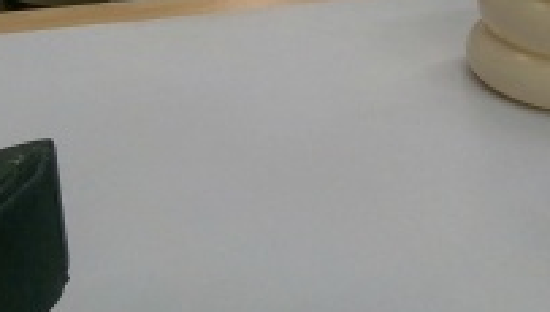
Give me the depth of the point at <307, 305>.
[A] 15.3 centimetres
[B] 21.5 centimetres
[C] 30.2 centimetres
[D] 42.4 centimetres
[B]
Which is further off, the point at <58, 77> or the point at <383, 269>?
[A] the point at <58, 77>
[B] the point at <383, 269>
[A]
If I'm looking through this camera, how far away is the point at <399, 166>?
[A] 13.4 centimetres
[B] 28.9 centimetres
[B]
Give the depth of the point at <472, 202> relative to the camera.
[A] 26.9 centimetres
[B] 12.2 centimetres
[A]
